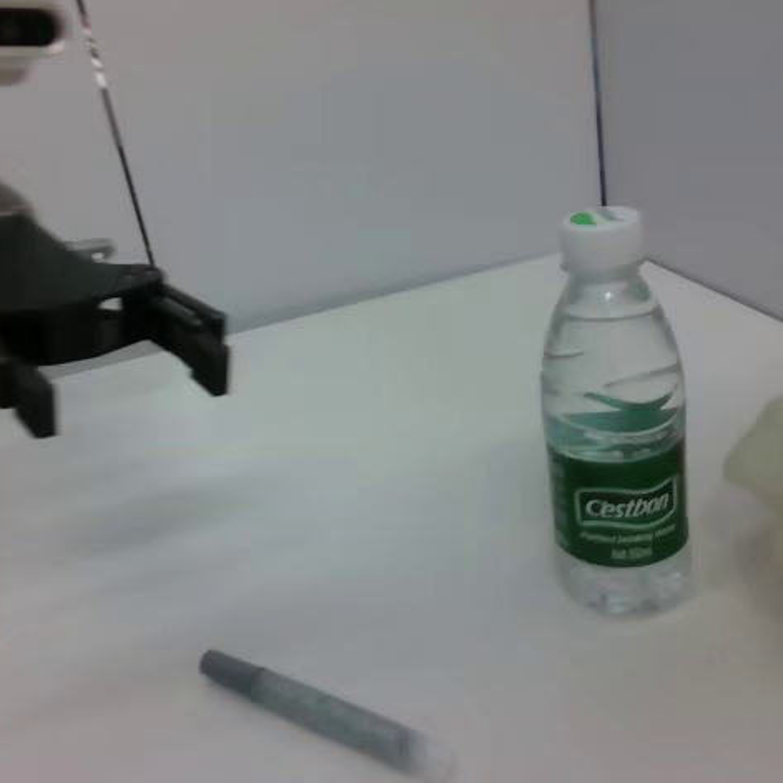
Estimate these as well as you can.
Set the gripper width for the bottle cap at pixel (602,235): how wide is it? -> about 3.1 centimeters
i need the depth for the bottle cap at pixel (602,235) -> about 39.0 centimeters
